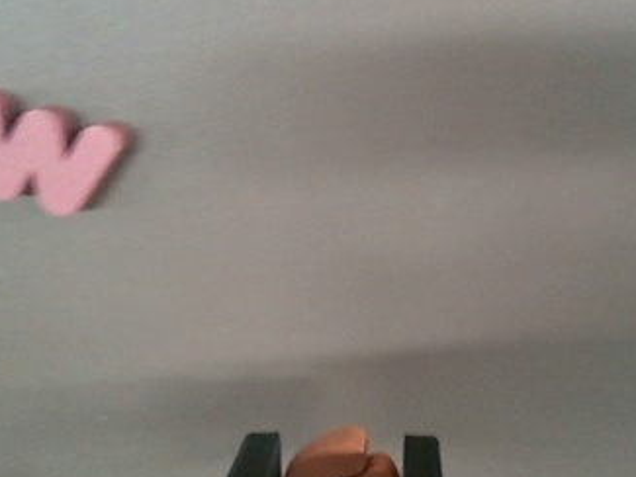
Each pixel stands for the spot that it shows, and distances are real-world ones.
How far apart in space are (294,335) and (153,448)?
2.05 inches

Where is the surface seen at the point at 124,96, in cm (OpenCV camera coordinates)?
(-4.5, -3.4, 18.3)

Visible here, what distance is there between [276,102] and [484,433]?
105 mm

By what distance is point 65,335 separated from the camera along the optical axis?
0.20m

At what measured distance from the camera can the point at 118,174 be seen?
18.9 centimetres

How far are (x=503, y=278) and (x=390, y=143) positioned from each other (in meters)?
0.05

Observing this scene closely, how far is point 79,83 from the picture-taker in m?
0.18

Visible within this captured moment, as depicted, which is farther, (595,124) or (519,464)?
(519,464)

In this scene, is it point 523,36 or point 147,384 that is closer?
point 523,36

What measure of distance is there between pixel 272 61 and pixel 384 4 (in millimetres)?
29

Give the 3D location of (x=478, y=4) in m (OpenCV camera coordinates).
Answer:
(0.037, -0.054, 0.170)

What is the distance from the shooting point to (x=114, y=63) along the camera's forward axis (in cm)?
18.0

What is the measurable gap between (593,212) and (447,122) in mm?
44

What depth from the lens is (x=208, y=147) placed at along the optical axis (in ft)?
0.61

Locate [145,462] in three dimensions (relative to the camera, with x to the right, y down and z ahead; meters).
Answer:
(-0.047, 0.061, 0.215)

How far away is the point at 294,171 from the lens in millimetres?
186

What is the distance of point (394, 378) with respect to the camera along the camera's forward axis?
20.2cm

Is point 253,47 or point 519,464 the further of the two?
point 519,464

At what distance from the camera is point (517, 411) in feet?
0.67

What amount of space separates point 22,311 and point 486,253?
4.70 inches

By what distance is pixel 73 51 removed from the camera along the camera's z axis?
18.0 cm
